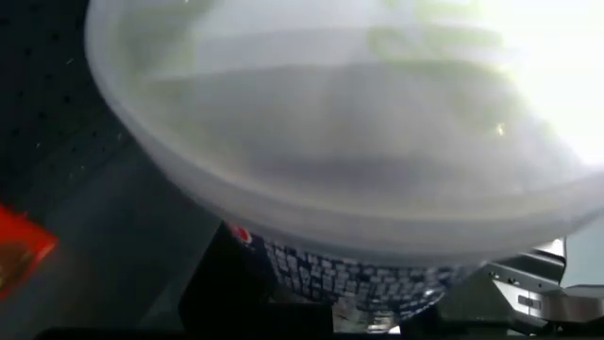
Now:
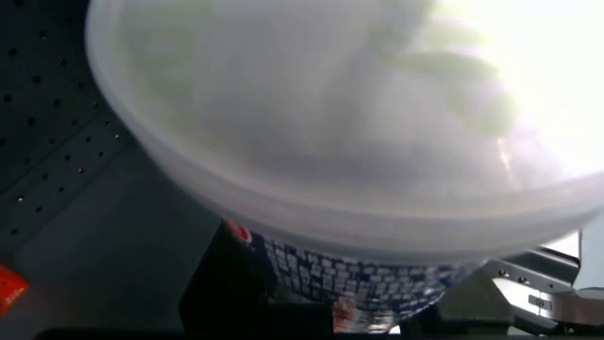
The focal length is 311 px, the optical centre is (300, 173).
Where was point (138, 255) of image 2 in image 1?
[134, 240]
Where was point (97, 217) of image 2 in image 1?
[98, 206]
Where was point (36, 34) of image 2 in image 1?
[49, 36]
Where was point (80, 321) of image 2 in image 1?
[79, 298]
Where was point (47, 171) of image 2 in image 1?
[54, 162]
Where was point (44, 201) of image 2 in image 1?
[50, 190]
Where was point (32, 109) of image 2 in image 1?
[43, 103]
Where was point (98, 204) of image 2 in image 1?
[100, 194]
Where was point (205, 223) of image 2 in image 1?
[198, 212]
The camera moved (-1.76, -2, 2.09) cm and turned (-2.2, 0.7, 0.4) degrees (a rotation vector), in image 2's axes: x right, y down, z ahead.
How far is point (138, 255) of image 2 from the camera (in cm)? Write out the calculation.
Match in image 1: (134, 240)
Lens distortion: small
Corrected for the turn = (134, 240) rotated by (2.2, -0.7, -0.4) degrees = (131, 229)
Shift in y = 229 - 255 = -26 px
Pixels from centre = 229 - 173 = 56 px
Depth = (focal length · move down - pixels from centre · move ahead) / shift = (311 · (-2) - 56 · 2.09) / (-26) = (-622 - 117.04) / (-26) = -739.04 / (-26) = 28.4 cm
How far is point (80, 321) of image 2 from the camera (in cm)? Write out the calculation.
Match in image 1: (79, 298)
Lens distortion: small
Corrected for the turn = (79, 298) rotated by (2.2, -0.7, -0.4) degrees = (77, 287)
Shift in y = 287 - 321 = -34 px
Pixels from centre = 287 - 173 = 114 px
Depth = (focal length · move down - pixels from centre · move ahead) / shift = (311 · (-2) - 114 · 2.09) / (-34) = (-622 - 238.26) / (-34) = -860.26 / (-34) = 25.3 cm
